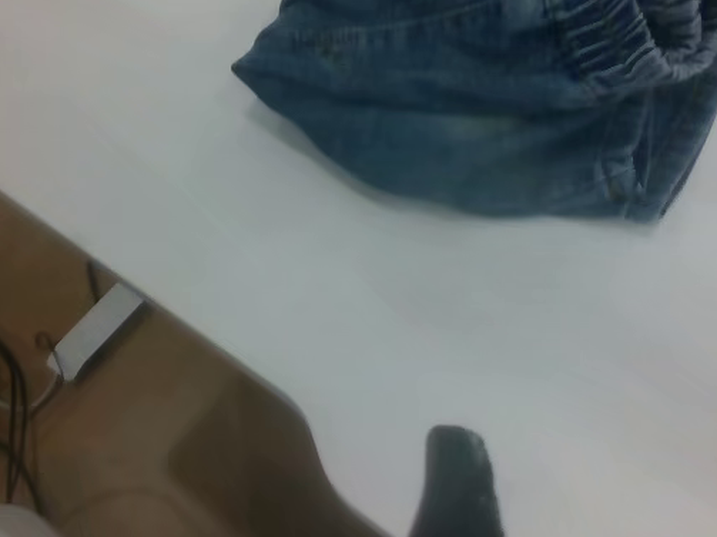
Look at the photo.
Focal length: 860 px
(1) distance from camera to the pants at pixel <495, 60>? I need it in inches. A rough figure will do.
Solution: 18 inches
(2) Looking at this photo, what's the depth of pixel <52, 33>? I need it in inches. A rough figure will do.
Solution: 23 inches
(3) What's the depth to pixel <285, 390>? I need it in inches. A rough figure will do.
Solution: 18 inches
